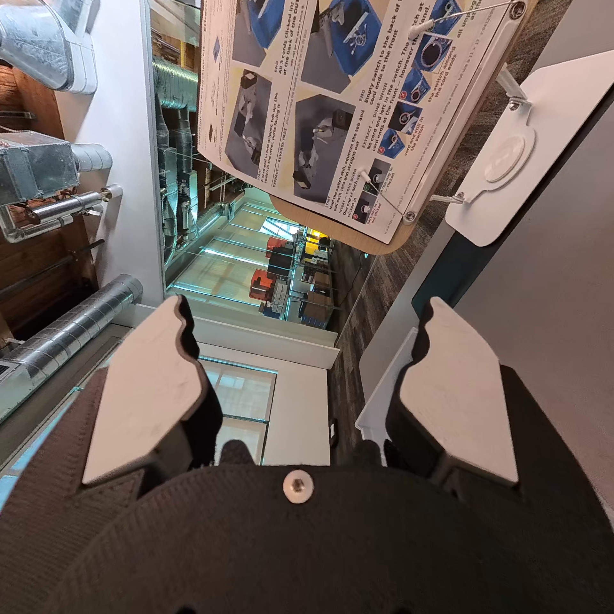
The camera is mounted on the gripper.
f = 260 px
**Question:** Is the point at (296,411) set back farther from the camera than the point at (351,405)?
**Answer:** Yes.

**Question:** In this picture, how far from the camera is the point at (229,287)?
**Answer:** Approximately 4.85 m.

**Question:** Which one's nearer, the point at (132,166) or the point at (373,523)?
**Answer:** The point at (373,523).

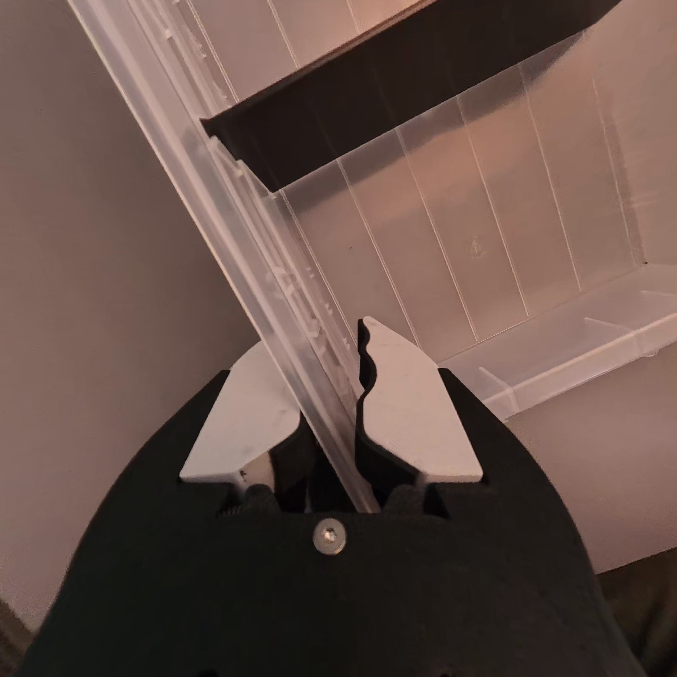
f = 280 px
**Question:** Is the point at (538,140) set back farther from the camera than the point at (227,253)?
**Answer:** Yes.

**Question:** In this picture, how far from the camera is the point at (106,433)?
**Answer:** Approximately 0.18 m.

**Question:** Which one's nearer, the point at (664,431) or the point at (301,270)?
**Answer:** The point at (301,270).

